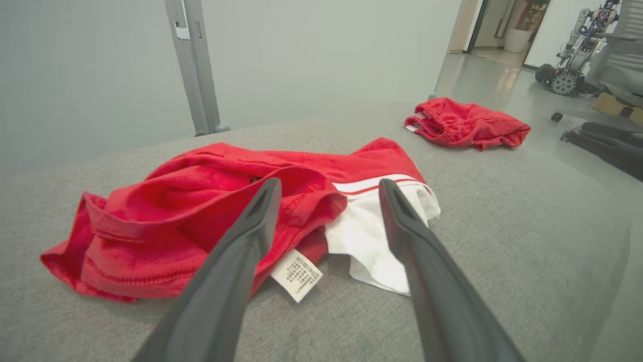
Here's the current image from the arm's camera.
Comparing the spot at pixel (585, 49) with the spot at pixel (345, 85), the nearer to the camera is the spot at pixel (345, 85).
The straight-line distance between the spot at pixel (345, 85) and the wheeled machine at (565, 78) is 2.69 metres.
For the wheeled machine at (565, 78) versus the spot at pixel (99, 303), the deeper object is the wheeled machine at (565, 78).
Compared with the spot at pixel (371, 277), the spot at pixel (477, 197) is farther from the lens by 0.10 metres.
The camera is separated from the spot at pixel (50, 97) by 0.44 metres.
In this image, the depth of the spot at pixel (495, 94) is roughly 2.08 metres.
